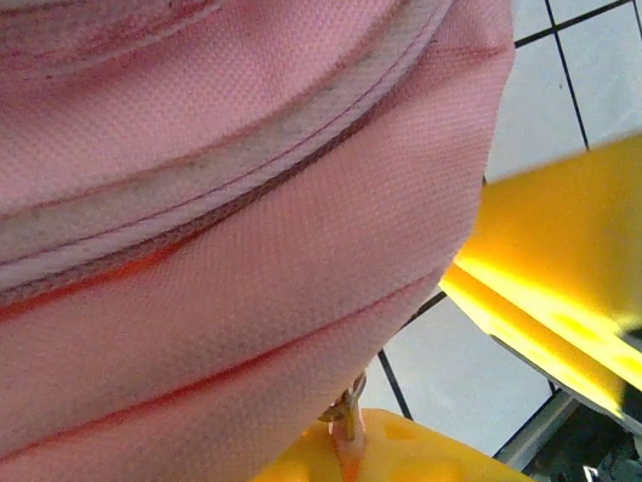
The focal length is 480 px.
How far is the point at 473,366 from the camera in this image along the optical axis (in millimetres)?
251

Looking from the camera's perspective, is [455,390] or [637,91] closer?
[455,390]

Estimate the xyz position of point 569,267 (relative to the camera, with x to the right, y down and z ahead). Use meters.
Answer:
(0.041, 0.004, 0.077)

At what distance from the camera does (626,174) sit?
0.246 ft

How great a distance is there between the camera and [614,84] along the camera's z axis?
12.69 inches

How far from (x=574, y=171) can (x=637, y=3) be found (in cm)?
35.2

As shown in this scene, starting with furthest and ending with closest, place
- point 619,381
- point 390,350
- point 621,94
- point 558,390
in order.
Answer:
point 621,94
point 558,390
point 390,350
point 619,381

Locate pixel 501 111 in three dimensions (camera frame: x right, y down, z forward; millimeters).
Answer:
(101, -72, 267)

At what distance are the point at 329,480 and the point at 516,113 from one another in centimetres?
25.7

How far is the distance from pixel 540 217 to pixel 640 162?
0.057 ft

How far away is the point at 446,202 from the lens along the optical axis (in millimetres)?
81

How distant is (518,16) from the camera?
274mm

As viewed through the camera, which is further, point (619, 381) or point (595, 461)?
point (595, 461)

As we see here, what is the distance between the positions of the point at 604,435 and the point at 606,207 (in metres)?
0.28

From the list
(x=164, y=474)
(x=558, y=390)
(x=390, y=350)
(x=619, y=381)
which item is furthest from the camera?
(x=558, y=390)

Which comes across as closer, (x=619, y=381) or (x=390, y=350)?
(x=619, y=381)

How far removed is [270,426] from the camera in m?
0.06

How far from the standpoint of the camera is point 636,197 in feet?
0.24

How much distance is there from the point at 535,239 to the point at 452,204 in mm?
17

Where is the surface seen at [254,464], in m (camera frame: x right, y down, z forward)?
(-0.009, 0.030, 0.063)

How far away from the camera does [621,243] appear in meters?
0.07

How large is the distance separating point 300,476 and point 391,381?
0.16 m

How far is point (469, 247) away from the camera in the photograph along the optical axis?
0.10 meters
